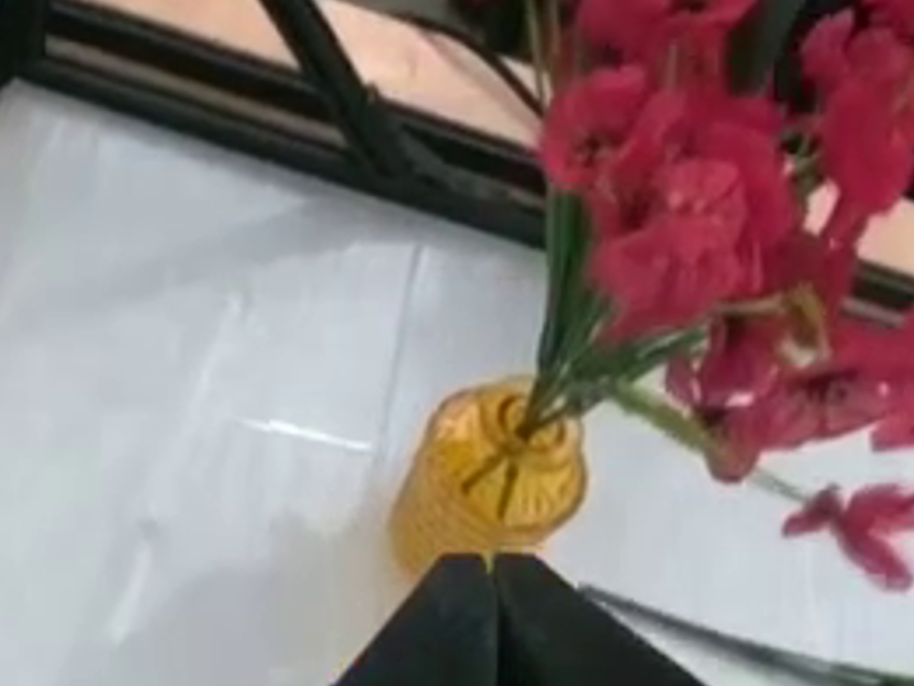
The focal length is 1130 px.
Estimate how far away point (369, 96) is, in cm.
62.6
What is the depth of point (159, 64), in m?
0.661
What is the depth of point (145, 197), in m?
0.607
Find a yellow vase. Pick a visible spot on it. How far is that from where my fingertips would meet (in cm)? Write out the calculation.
Where the fingertips would meet: at (497, 590), depth: about 10.9 cm
Yellow vase: at (495, 484), depth: about 46.8 cm
Ahead = object depth - fingertip depth = 46.8 - 10.9 = 35.9 cm
Right of the fingertips: about 3.4 cm
Down from the fingertips: about 1.8 cm
Total distance = sqrt(ahead^2 + right^2 + down^2) = sqrt(35.9^2 + 3.4^2 + 1.8^2) = 36.1 cm
